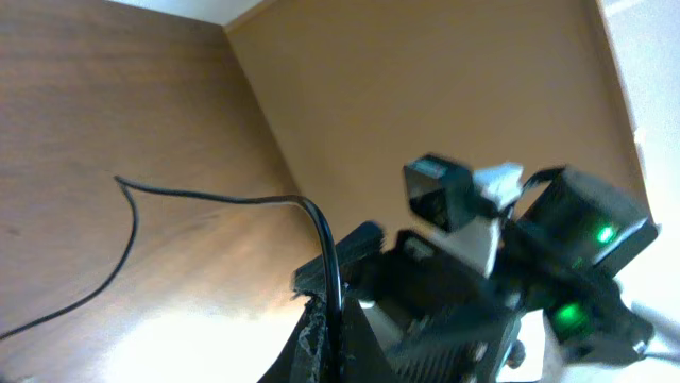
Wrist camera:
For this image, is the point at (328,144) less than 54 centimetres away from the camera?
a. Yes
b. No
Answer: b.
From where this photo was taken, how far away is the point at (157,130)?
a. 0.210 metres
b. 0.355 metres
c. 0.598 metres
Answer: c.
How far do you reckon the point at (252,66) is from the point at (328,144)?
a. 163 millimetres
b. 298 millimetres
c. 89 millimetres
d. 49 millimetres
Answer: b.
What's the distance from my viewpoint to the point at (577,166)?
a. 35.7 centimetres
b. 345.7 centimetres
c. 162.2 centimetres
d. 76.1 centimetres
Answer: d.
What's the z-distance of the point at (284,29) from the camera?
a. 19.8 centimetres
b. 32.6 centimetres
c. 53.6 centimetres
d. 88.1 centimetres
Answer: d.
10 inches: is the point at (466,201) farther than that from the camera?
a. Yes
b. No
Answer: b.
